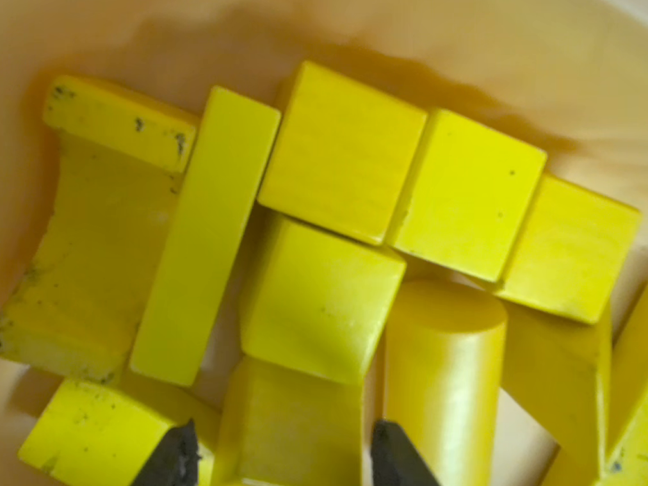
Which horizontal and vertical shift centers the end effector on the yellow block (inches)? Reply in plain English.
Go 0.1 inches right and 0.1 inches up.
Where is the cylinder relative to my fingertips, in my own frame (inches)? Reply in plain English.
Should be 1.6 inches right, 0.3 inches up and 0.5 inches forward.
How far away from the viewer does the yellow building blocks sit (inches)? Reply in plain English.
Somewhere near 3.6 inches.
